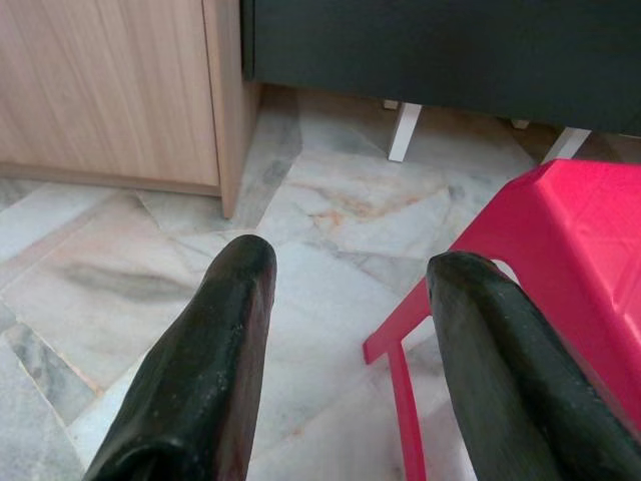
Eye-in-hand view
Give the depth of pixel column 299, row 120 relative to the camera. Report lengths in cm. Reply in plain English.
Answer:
In this image, the depth of pixel column 299, row 120 is roughly 107.9 cm.
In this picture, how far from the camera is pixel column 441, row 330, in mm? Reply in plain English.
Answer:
Seen from the camera, pixel column 441, row 330 lies at a depth of 97 mm.
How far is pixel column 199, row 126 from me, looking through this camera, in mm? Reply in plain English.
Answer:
The range from the camera to pixel column 199, row 126 is 656 mm.
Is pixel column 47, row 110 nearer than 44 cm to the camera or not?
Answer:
No.
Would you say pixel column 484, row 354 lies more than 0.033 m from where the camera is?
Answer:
Yes.
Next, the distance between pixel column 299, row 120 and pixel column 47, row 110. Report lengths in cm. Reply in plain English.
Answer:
The 3D distance between pixel column 299, row 120 and pixel column 47, row 110 comes to 58.9 cm.
